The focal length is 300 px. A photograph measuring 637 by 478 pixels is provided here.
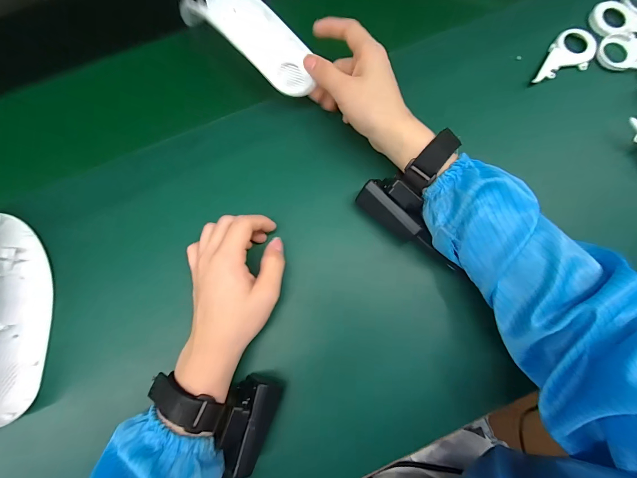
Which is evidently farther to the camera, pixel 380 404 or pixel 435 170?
pixel 380 404

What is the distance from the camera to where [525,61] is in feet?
1.165

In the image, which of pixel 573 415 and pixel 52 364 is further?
pixel 52 364

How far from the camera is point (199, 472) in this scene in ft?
0.722

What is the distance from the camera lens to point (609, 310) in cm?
20.5

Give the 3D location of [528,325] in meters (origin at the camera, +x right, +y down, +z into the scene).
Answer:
(0.165, 0.068, 0.238)

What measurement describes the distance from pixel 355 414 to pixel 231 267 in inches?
7.77

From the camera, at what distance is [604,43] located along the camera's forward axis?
35.8cm

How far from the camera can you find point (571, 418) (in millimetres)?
218

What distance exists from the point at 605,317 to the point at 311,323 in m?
0.245

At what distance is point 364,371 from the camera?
31.8 centimetres

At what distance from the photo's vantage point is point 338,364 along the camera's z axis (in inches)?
12.82

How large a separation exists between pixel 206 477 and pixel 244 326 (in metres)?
0.108

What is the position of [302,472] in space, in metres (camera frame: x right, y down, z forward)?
(-0.016, 0.223, 0.288)

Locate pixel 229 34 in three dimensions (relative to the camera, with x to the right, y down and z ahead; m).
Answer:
(-0.095, -0.217, 0.321)

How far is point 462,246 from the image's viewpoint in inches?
10.82

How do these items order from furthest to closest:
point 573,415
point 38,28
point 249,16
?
point 38,28
point 249,16
point 573,415

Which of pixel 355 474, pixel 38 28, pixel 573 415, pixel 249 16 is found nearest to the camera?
pixel 573 415

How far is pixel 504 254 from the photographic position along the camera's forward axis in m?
0.246

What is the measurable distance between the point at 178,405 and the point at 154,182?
0.781 ft

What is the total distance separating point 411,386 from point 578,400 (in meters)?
0.128

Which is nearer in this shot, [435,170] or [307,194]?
[435,170]

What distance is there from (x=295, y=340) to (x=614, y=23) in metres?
0.529
